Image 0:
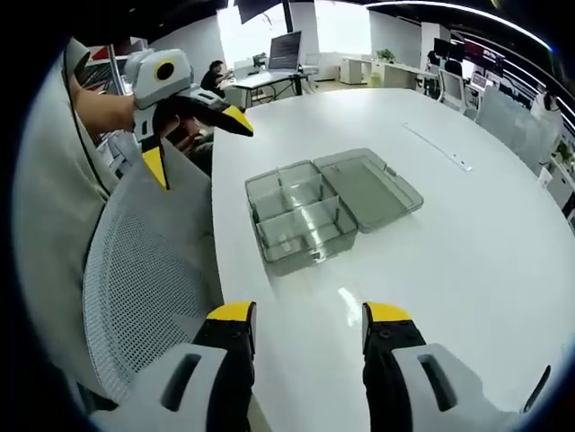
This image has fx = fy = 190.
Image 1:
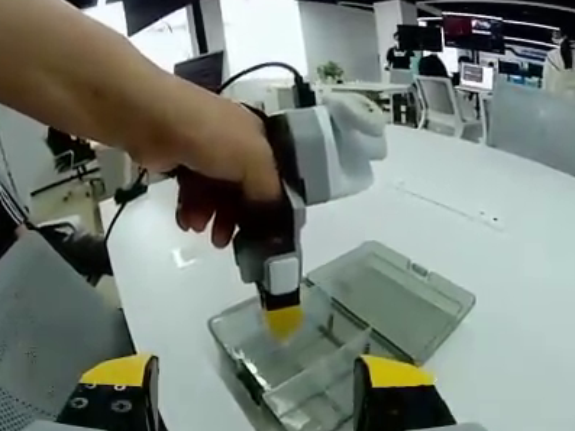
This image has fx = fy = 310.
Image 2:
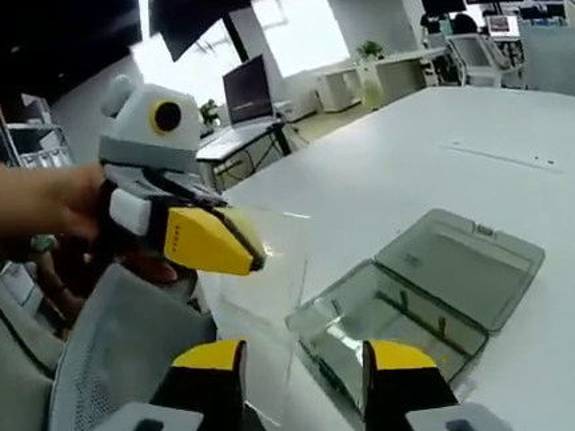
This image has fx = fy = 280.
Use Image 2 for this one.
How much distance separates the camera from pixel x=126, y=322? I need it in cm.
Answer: 26.4
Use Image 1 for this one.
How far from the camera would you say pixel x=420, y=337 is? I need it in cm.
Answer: 25.9
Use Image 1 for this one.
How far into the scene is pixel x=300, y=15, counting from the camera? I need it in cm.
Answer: 453.4
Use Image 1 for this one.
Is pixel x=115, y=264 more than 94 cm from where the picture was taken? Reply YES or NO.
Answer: NO
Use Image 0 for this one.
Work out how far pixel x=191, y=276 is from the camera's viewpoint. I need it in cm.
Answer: 24.3
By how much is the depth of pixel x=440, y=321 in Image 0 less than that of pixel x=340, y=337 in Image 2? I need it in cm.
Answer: 11.1
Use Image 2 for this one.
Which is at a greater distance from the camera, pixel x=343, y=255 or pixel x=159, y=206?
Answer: pixel x=343, y=255
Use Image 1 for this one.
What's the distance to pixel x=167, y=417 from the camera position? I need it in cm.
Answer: 21.8
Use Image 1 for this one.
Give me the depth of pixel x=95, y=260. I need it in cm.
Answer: 98.3
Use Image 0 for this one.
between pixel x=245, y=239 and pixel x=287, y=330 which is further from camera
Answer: pixel x=245, y=239
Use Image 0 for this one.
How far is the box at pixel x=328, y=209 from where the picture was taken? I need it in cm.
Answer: 25.7
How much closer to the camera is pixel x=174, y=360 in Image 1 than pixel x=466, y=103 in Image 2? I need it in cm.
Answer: 48.1
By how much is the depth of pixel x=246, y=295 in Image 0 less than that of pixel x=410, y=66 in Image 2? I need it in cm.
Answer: 324.4
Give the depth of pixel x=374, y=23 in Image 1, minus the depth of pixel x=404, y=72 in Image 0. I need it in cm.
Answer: 265.6
